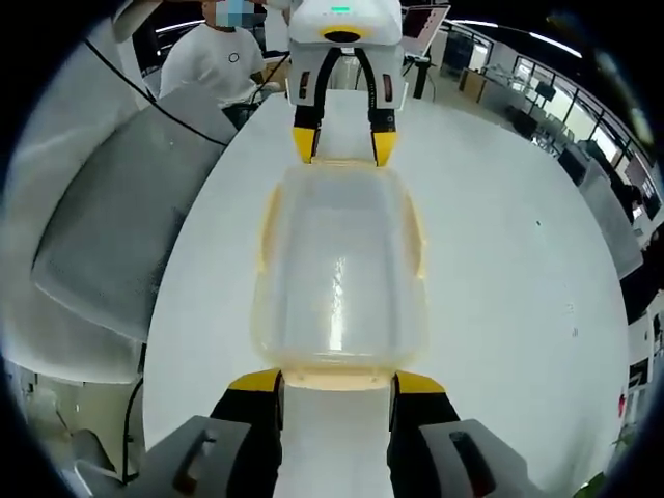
Q1. what depth is the point at (394, 280) at
A1. 19.4 cm

Q2. Distance from the point at (312, 297) to the point at (443, 158)?
A2. 33.3 cm

Q3. What's the distance between the point at (180, 365) and the point at (483, 285)?
A3. 34.1 cm

Q4. Estimate the real-world distance between the point at (306, 309) and the point at (394, 280).
A4. 8.3 cm

Q5. Which is farther out, the point at (312, 297) or the point at (443, 158)?
A5. the point at (443, 158)

Q6. Please report the distance between the lens and the point at (483, 285).
A6. 20.6 cm

Q7. distance from camera to the point at (204, 412)?
A7. 14.5 cm

